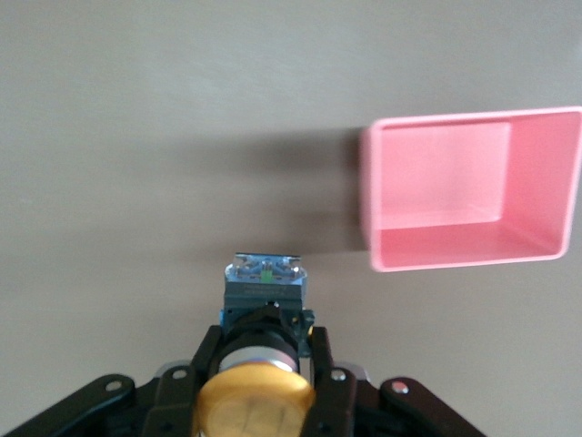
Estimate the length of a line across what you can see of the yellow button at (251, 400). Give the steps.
Actual span ≈ 3.5 cm
Edge pixels: (197, 400), (313, 400)
Span in pixels = 313 - 197 = 116 px
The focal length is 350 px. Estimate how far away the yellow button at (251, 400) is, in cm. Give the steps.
Depth = focal length × actual span / span in pixels = 350 × 3.5 / 116 = 10.6 cm
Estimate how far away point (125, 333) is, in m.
0.35
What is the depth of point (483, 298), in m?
0.35
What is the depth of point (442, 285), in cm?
34.4
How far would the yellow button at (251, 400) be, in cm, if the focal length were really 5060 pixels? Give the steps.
Depth = focal length × actual span / span in pixels = 5060 × 3.5 / 116 = 152.7 cm
